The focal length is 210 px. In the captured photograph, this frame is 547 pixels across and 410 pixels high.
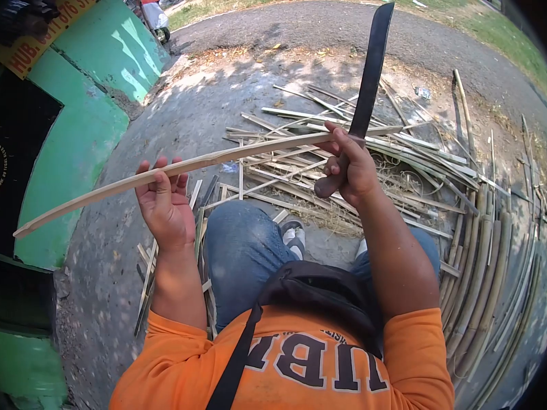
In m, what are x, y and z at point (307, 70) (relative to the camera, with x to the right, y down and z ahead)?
(0.229, -0.863, 1.145)

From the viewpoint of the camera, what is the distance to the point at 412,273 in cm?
25.9

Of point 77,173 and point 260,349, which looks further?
point 77,173

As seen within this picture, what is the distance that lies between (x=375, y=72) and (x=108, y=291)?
1.476 metres

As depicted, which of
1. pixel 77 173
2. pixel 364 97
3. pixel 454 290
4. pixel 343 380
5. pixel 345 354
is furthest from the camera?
pixel 77 173

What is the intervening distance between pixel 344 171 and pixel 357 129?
0.076 m

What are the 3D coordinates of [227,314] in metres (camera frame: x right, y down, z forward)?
(-0.102, 0.250, 0.426)

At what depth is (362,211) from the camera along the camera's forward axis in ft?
1.093

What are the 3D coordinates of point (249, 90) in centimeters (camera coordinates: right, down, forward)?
(-14.3, -72.7, 118.9)

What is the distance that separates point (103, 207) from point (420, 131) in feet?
6.403

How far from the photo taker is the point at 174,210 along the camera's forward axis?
10.23 inches

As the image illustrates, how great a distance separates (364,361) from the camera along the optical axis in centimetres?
21.5

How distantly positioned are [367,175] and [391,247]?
118 millimetres

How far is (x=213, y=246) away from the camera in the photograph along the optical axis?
1.419 ft

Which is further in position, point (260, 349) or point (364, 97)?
point (364, 97)

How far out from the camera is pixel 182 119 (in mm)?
1199

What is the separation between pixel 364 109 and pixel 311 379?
0.404 metres

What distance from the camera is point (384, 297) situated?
0.964 feet

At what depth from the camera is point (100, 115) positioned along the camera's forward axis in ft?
3.627

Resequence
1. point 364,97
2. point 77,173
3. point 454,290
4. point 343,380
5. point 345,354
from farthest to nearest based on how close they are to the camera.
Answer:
point 77,173 > point 454,290 > point 364,97 > point 345,354 > point 343,380

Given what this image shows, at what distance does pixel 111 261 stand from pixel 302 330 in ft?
3.885

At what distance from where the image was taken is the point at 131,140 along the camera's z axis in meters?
1.278

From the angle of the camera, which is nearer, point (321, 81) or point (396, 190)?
point (396, 190)
